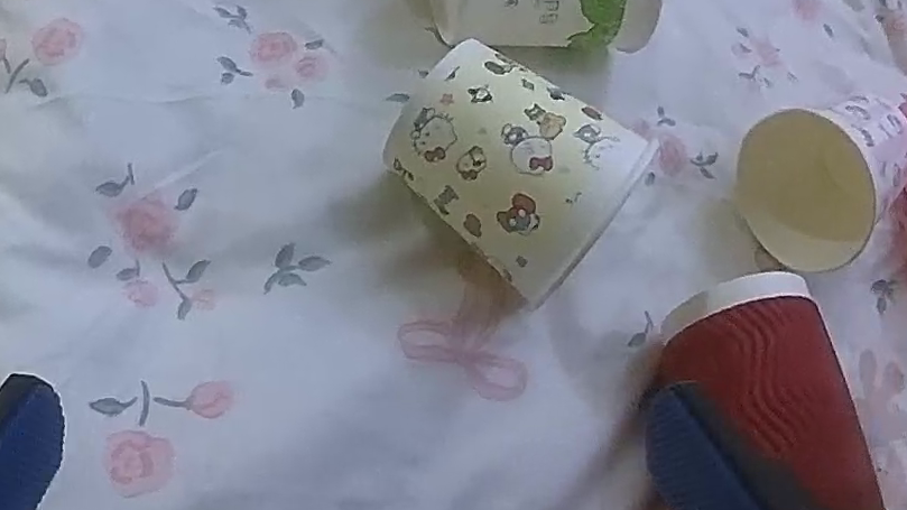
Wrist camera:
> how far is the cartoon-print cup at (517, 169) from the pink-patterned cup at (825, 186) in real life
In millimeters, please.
Just about 145 mm.
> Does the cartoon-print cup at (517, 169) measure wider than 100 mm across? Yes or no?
no
